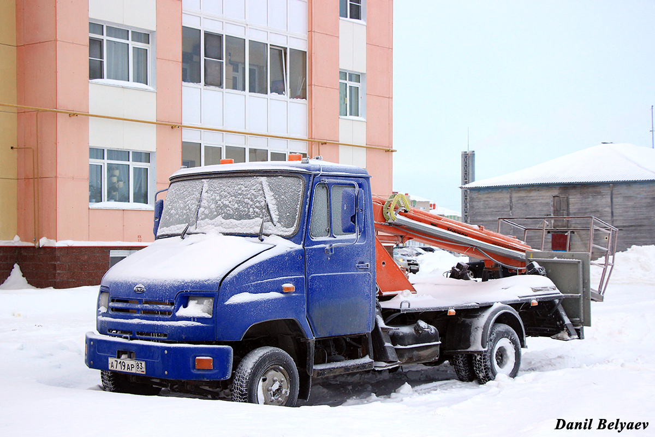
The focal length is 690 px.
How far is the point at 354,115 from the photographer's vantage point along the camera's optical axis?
991 inches

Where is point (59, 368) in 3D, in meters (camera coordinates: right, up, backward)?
(-3.38, -1.89, -8.63)

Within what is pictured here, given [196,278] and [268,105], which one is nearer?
[196,278]

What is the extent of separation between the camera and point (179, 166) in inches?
802

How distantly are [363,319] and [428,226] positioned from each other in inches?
91.9

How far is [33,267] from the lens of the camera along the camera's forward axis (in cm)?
1866

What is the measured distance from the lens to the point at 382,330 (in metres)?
7.62

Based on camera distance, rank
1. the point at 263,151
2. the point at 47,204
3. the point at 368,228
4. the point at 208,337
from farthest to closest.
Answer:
the point at 263,151 > the point at 47,204 > the point at 368,228 > the point at 208,337

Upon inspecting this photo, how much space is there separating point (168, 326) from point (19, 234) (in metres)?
14.9

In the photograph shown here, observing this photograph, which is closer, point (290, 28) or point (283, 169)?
point (283, 169)

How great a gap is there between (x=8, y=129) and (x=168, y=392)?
14.3 m

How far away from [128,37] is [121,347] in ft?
51.0

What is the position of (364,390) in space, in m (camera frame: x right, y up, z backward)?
(0.45, -2.10, -8.37)

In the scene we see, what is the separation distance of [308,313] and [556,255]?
5156 mm

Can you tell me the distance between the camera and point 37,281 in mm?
18516

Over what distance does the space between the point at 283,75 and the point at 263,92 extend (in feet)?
3.35

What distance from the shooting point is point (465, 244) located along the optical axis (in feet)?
32.2

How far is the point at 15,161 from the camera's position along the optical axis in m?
19.1

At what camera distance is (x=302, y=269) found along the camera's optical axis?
21.8ft

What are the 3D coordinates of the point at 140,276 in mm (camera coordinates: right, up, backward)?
(-1732, -539, -6348)

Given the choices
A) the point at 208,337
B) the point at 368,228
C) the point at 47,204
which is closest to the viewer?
the point at 208,337

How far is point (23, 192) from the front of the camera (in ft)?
62.1
